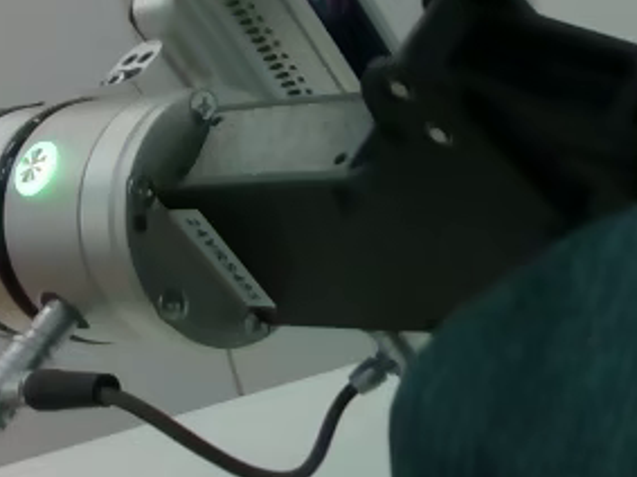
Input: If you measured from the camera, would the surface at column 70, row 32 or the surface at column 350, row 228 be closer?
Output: surface at column 350, row 228
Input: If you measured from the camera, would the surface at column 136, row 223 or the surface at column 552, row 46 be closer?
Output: surface at column 552, row 46
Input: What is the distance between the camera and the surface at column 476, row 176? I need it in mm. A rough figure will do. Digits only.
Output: 240
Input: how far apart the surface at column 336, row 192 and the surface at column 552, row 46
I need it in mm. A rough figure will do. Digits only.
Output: 57
